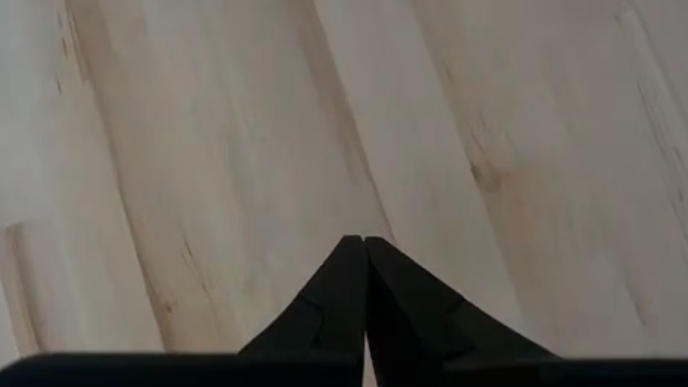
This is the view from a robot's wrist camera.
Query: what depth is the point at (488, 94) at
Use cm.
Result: 24cm
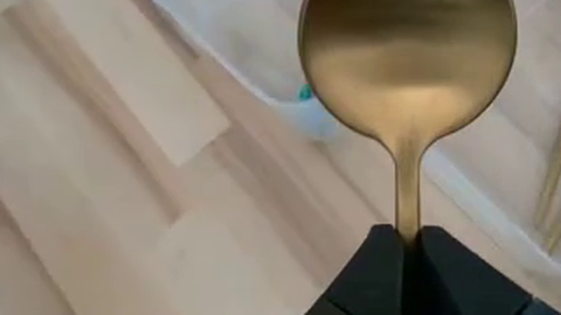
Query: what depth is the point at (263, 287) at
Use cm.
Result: 31cm
